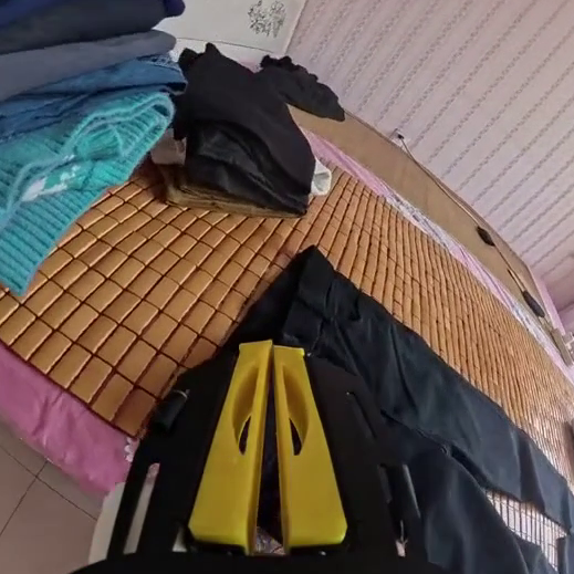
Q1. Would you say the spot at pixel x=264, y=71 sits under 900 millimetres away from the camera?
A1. no

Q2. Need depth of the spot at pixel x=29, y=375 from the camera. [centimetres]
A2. I'd say 20.0 centimetres.

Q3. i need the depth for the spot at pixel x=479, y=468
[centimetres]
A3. The camera is 36.7 centimetres from the spot at pixel x=479, y=468.

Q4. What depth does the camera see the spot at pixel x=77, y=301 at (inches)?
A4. Maybe 10.3 inches.

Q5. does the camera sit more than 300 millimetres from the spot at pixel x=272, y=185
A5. yes

